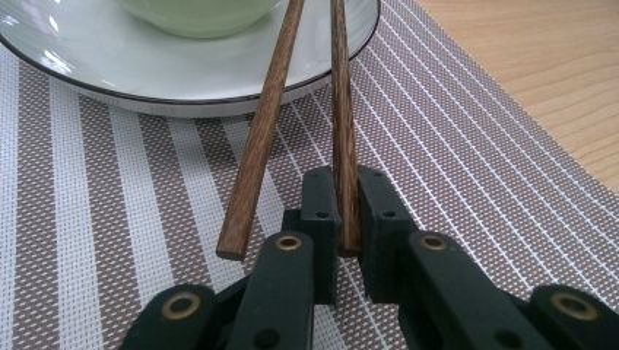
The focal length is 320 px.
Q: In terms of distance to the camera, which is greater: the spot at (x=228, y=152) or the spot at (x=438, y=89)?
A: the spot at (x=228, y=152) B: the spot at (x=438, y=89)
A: B
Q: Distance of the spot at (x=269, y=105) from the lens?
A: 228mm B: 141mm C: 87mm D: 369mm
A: C
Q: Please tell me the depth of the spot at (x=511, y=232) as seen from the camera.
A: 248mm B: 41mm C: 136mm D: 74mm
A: C
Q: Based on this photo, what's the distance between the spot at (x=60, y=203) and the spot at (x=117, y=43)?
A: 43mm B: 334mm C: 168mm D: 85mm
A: D
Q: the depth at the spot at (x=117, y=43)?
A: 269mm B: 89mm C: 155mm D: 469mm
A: C
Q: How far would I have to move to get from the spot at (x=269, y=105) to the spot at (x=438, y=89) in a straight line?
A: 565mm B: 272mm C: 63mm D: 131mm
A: D
